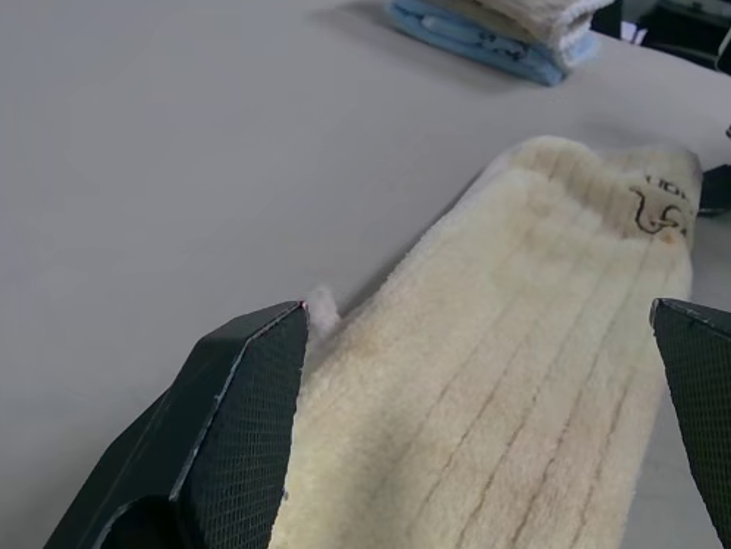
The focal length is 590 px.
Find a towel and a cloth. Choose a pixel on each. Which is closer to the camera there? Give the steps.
Towel: at (479, 410), depth ~ 17.4 cm
Cloth: at (449, 31), depth ~ 48.0 cm
Depths: 17.4 < 48.0
Closer: towel
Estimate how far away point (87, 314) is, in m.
0.19
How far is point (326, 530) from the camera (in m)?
0.14
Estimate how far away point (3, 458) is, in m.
0.15
